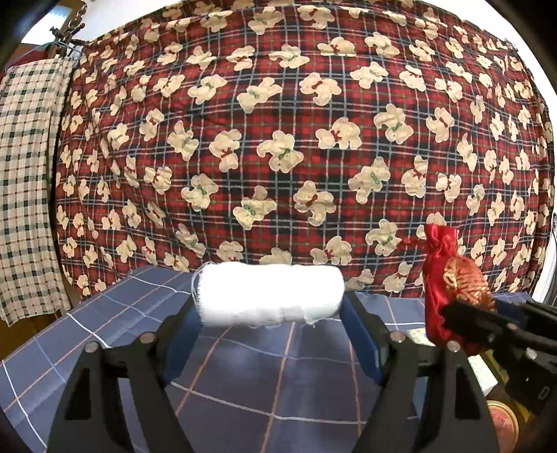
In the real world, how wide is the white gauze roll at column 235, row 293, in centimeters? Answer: 3.3 cm
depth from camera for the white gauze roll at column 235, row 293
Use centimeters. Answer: 10.1 cm
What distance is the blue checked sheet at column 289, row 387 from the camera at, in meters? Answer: 0.191 m
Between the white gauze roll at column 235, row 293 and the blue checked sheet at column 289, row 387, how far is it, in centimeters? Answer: 16.7 cm
